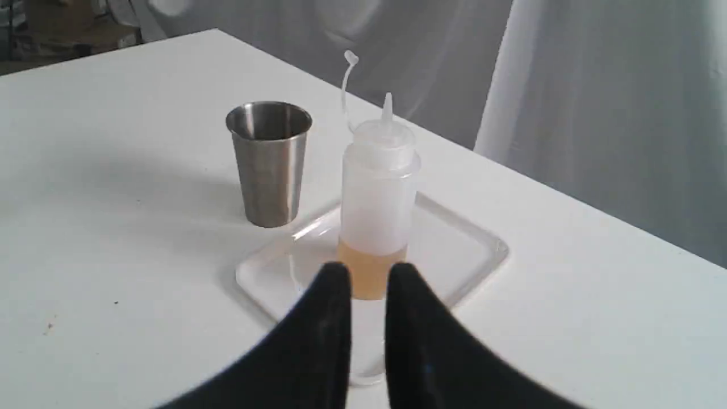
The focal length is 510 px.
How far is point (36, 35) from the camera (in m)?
2.749
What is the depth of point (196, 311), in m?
0.471
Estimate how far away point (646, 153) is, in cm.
119.7
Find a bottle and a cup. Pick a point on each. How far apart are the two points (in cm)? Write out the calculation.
Bottle: at (382, 162), depth ≈ 42.7 cm
Cup: at (268, 124), depth ≈ 56.9 cm
Offset in the image plane ≈ 13.2 cm
Depth offset = 56.9 - 42.7 = 14.2 cm
Distance = √(offset in the image plane² + depth offset²) = √(13.2² + 14.2²) = 19.4 cm
